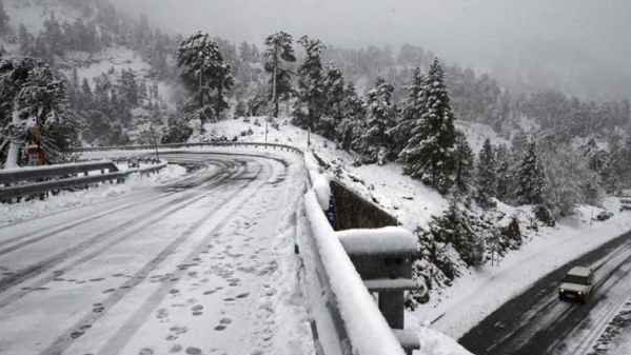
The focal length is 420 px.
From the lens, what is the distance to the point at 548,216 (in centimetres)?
5797

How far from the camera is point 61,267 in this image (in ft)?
21.2

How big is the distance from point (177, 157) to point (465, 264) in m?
28.1

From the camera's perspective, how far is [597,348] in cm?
2272

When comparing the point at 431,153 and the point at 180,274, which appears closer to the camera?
the point at 180,274

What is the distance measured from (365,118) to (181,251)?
5267 cm

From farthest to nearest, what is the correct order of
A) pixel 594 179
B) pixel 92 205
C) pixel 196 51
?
pixel 594 179 → pixel 196 51 → pixel 92 205

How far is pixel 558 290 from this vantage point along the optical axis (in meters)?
30.9

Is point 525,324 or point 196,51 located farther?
point 196,51

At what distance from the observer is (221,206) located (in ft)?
39.1

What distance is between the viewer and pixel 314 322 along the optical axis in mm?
3903

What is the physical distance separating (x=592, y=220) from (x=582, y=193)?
5.39 meters

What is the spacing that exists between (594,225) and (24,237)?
238 feet

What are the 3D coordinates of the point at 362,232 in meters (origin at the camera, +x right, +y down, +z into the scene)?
(0.45, 0.52, 3.96)

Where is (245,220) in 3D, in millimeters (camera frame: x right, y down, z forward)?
(-1671, 1036, 10098)

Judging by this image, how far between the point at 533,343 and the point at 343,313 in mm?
25169

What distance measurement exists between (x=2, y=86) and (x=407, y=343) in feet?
81.4

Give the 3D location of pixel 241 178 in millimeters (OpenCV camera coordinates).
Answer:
(-3546, 46, 20190)

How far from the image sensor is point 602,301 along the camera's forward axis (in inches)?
1183

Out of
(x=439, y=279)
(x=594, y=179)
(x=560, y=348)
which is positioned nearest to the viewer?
(x=560, y=348)

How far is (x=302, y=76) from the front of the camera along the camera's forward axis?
62.5 meters

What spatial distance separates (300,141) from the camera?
51658 millimetres

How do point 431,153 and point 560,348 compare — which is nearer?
point 560,348
